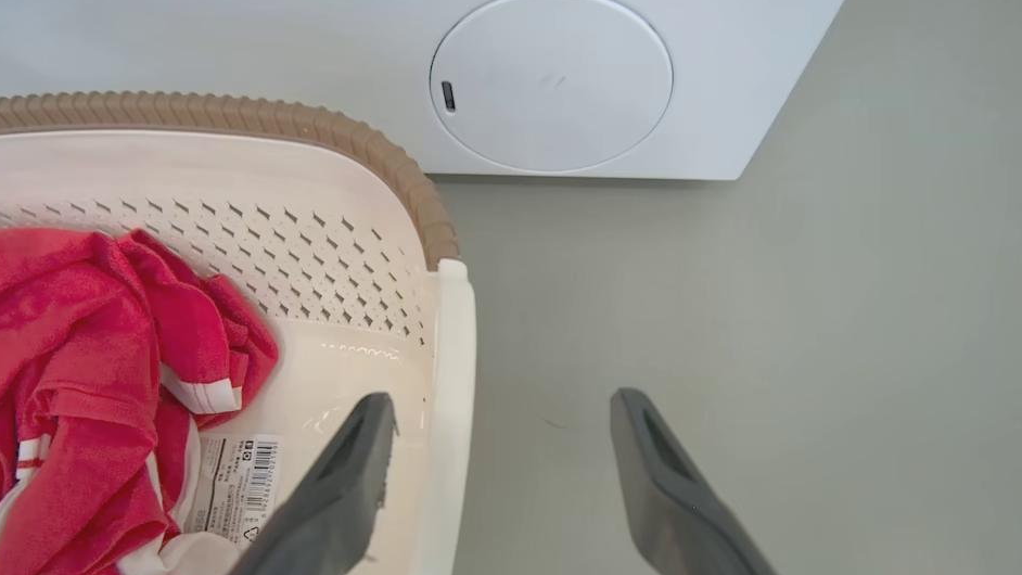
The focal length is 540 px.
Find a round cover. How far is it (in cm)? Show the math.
Location: (550, 79)
Edge pixels: (431, 81), (673, 81)
Size in the image = 673 - 431 = 242 px
True size ≈ 12.4 cm
Depth = focal length * true size / size in the image = 540 * 12.4 / 242 = 27.7 cm
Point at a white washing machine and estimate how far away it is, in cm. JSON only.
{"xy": [232, 12], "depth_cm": 24.6}
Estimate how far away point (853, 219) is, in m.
0.344
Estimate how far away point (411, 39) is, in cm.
25.8
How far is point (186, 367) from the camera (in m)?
0.256
